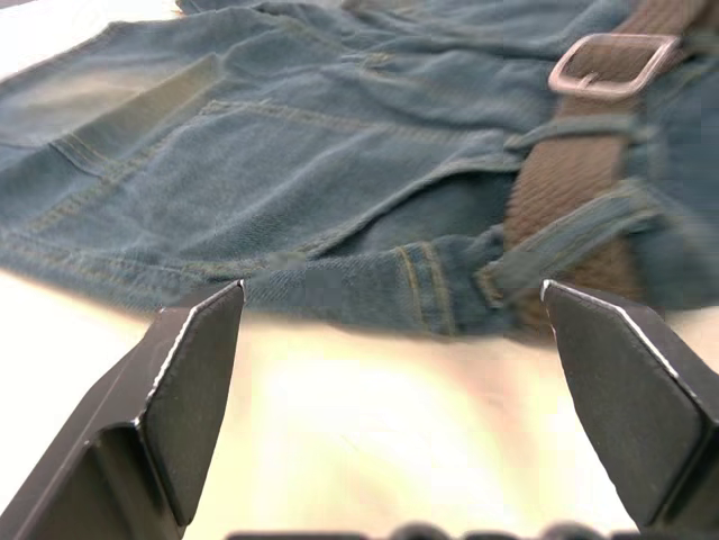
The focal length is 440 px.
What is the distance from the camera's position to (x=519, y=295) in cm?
13.0

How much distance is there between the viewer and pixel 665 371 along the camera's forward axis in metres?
0.063

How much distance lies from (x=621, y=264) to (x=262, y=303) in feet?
0.377

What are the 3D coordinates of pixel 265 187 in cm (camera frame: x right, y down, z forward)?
(-4.5, -3.9, 21.1)

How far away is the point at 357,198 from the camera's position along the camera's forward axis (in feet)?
0.638

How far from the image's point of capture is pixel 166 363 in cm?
6.6

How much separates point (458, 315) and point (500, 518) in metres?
0.056

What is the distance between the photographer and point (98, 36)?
38.8cm

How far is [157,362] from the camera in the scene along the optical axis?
0.217ft

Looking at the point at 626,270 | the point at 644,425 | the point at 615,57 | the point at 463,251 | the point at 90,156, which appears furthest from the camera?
the point at 90,156

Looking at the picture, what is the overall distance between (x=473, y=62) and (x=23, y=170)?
269mm

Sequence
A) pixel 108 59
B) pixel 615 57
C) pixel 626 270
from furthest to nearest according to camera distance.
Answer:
pixel 108 59
pixel 615 57
pixel 626 270

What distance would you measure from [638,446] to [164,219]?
0.194 metres

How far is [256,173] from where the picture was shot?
22.1cm

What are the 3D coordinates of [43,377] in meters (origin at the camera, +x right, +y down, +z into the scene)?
(-0.106, 0.037, 0.145)

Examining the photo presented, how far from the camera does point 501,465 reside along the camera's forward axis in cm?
11.4

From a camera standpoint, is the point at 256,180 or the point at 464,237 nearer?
the point at 464,237

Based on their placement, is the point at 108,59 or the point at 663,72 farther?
the point at 108,59

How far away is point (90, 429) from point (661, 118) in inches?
8.88

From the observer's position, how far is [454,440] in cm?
12.0

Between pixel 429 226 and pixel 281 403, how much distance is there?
0.264 feet

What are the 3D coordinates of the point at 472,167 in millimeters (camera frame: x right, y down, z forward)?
(45, -40, 177)

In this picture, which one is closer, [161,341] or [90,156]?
[161,341]
